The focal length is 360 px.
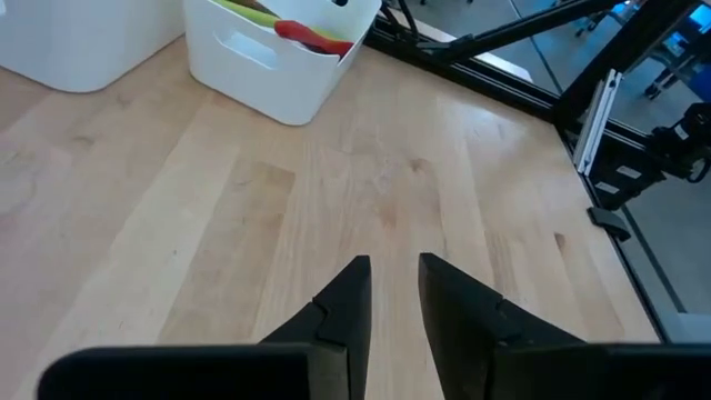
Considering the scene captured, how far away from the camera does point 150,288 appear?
203 millimetres

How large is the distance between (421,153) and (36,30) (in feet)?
1.054

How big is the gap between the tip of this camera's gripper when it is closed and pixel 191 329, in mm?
145

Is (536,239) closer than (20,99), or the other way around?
(20,99)

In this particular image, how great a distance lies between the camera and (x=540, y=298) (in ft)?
1.030

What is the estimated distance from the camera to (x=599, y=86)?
50.8cm

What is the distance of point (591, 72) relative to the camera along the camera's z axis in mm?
513

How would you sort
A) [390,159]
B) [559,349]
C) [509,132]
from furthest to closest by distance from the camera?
[509,132] > [390,159] > [559,349]

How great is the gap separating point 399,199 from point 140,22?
254mm

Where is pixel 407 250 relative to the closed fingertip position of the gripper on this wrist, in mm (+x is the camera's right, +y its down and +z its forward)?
(30, 19, 184)

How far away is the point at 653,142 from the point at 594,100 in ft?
0.678

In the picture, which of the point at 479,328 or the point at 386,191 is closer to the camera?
the point at 479,328

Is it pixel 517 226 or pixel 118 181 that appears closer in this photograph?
pixel 118 181

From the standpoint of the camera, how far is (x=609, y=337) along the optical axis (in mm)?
314

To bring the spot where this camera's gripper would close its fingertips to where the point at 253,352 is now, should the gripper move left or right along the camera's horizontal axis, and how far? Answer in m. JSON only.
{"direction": "left", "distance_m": 0.020}

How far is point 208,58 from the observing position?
30.9 cm

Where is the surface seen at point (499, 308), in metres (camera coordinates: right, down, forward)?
(0.027, 0.020, 0.070)

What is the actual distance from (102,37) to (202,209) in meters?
0.141

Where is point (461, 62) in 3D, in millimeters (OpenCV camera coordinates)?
(160, -218, 553)

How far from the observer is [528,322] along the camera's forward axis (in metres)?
0.064

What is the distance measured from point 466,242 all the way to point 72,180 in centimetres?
30.0

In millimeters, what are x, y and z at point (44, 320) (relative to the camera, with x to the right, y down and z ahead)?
(-155, 58, 176)

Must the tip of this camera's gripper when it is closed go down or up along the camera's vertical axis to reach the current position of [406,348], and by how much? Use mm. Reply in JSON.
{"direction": "down", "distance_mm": 77}

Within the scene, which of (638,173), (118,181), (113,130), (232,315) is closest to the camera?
(232,315)

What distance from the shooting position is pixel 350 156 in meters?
0.343

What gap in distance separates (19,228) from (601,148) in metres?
0.711

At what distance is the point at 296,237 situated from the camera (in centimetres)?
26.2
